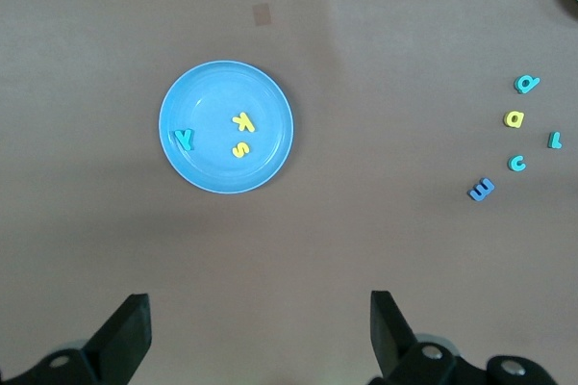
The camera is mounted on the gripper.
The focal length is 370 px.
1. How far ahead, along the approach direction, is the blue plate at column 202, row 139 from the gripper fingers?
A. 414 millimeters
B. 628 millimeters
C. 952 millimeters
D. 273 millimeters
A
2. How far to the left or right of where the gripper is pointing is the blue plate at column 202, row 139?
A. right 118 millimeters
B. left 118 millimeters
B
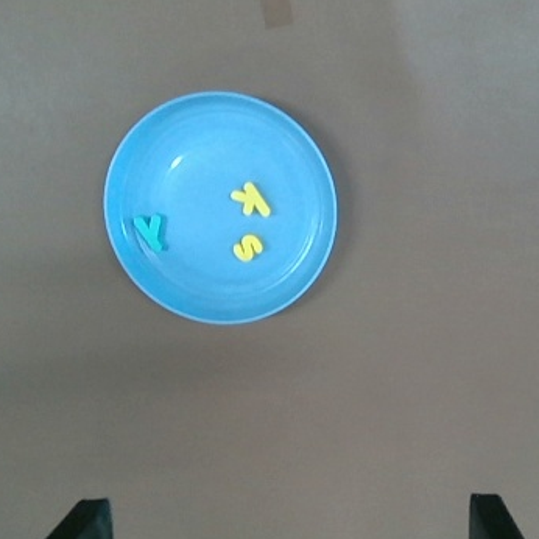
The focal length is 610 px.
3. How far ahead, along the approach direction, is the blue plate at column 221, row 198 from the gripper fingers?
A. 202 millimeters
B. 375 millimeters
B
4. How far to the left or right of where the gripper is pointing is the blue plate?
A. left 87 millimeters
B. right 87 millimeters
A
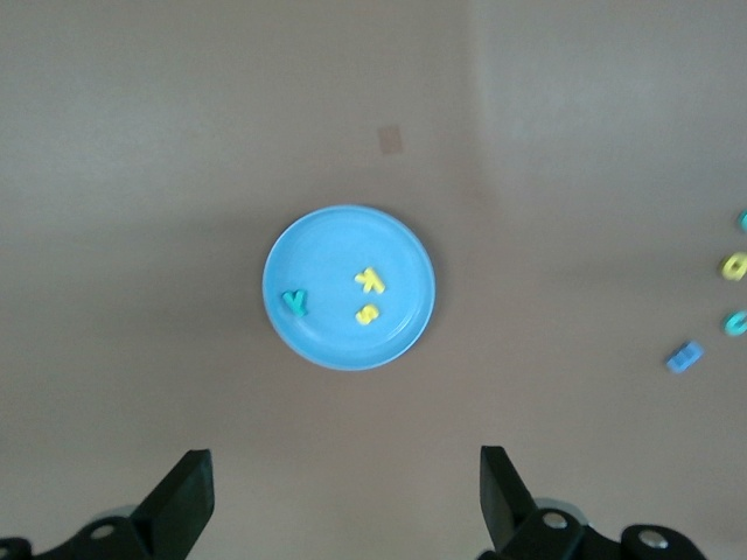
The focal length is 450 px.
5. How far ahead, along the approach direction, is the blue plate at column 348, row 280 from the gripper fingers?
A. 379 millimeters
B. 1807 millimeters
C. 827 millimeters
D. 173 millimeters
A
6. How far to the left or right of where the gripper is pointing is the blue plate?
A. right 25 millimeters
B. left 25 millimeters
B
